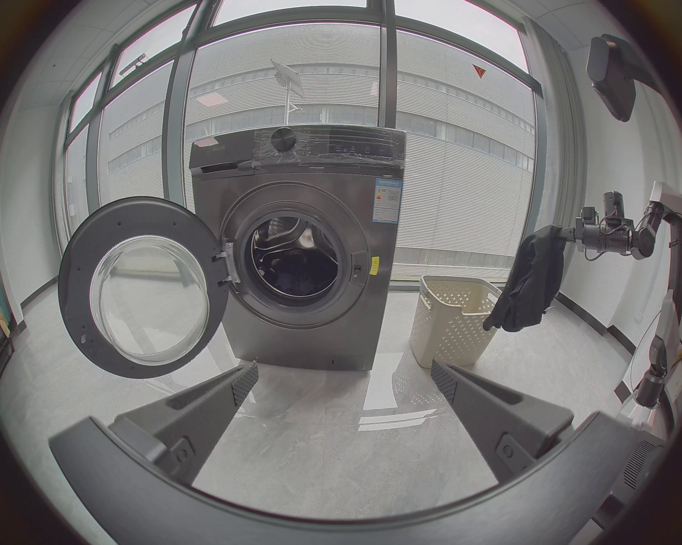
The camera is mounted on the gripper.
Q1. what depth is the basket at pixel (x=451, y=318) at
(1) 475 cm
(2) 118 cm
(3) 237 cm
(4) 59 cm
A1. 4

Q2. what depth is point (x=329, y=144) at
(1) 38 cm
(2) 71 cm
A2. 1

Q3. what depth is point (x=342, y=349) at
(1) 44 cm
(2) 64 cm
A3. 2

